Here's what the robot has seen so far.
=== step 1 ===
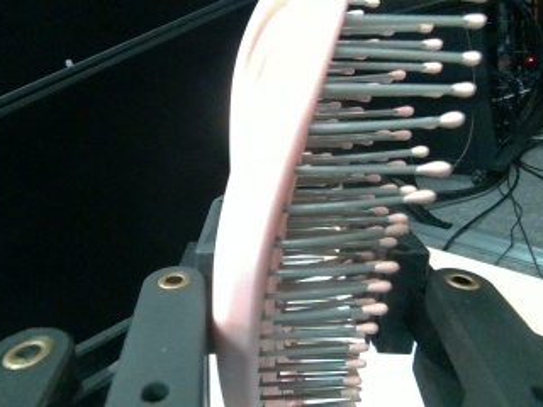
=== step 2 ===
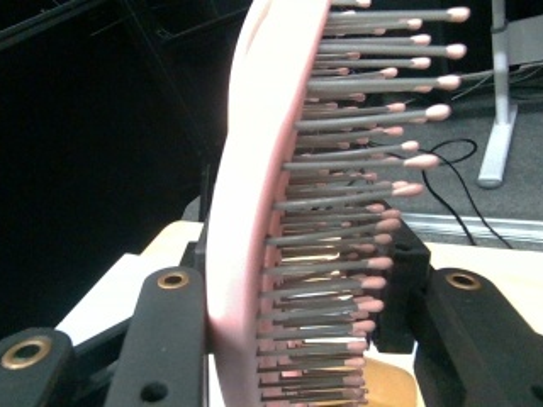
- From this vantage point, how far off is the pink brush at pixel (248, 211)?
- It's 6.3 cm away.
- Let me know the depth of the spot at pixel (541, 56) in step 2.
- About 126.2 cm from the camera.
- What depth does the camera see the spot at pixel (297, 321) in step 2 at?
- About 7.5 cm from the camera.
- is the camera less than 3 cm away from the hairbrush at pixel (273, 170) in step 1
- No.
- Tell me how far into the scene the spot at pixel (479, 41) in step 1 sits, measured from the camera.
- It's about 126.9 cm away.
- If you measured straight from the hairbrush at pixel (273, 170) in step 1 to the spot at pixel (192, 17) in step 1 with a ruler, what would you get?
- Around 117.0 cm, point to point.
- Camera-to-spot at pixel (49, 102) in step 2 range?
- Looks like 104.5 cm.
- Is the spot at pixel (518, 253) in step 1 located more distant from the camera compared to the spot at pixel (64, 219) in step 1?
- Yes.
